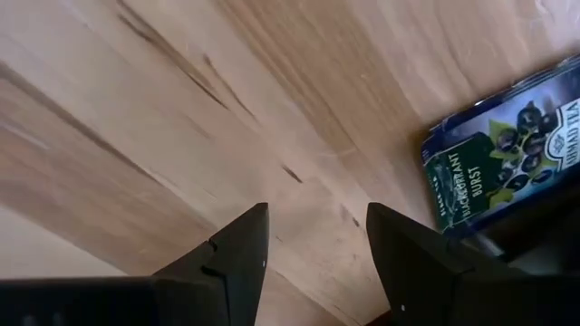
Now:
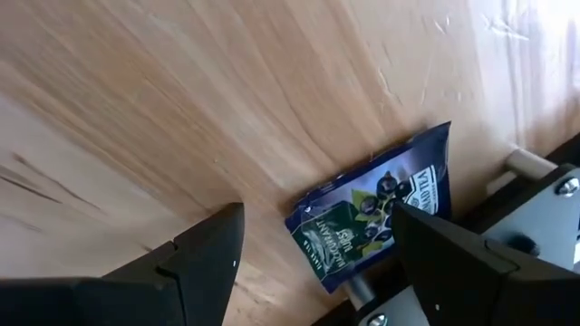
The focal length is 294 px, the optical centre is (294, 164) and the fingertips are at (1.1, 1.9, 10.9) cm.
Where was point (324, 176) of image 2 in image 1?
[460, 102]
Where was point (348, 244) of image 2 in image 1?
[478, 187]
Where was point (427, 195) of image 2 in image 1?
[575, 133]
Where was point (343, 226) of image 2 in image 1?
[475, 163]
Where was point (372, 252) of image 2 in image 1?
[501, 203]
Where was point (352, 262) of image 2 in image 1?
[476, 213]
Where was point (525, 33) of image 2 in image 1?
out of view
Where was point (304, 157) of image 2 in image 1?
[444, 79]
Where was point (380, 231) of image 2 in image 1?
[514, 175]
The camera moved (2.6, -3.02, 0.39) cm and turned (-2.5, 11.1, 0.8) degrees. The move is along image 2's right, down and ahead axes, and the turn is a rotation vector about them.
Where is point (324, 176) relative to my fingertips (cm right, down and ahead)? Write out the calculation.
In image 1: (460, 102)
Lens distortion: small
Without the rotation = (460, 102) rotated by (2.5, -11.1, -0.8) degrees = (392, 92)
Disparity in y = 92 - 176 = -84 px
Pixels from centre = 92 - 164 = -72 px
Depth = (focal length * move down - pixels from centre * move ahead) / disparity = (294 * (-3.02) - (-72) * 0.39) / (-84) = (-887.88 - (-28.08)) / (-84) = -859.8 / (-84) = 10.2 cm
Right of the camera = (x - centre x) * depth / focal length = (324 - 294) * 10.2 / 294 = 1.0 cm
Down from the camera = (y - centre y) * depth / focal length = (176 - 164) * 10.2 / 294 = 0.4 cm
From the fingertips = (right, down, depth) - fingertips = (1.0, 0.4, 10.2) - (1.1, 1.9, 10.9) = (-0.1, -1.5, -0.7) cm
Between the fingers? maybe
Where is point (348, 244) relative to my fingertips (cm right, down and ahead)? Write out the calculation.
In image 1: (478, 187)
Lens distortion: small
Without the rotation = (478, 187) rotated by (2.5, -11.1, -0.8) degrees = (406, 171)
Disparity in y = 171 - 244 = -73 px
Pixels from centre = 171 - 164 = 7 px
Depth = (focal length * move down - pixels from centre * move ahead) / disparity = (294 * (-3.02) - 7 * 0.39) / (-73) = (-887.88 - 2.73) / (-73) = -890.61 / (-73) = 12.2 cm
Right of the camera = (x - centre x) * depth / focal length = (348 - 294) * 12.2 / 294 = 2.2 cm
Down from the camera = (y - centre y) * depth / focal length = (244 - 164) * 12.2 / 294 = 3.3 cm
From the fingertips = (right, down, depth) - fingertips = (2.2, 3.3, 12.2) - (1.1, 1.9, 10.9) = (1.1, 1.4, 1.3) cm
Between the fingers? no
